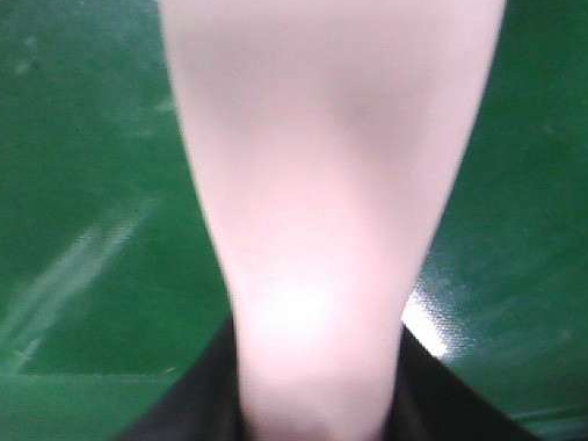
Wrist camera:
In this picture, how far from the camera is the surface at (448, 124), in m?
~0.113 metres
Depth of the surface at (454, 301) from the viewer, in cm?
~17.3 centimetres
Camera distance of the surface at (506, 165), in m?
~0.155 metres
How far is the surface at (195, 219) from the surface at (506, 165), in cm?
~8.9 centimetres
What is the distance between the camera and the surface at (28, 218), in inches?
~6.6 inches
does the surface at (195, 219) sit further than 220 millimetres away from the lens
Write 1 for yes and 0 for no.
0
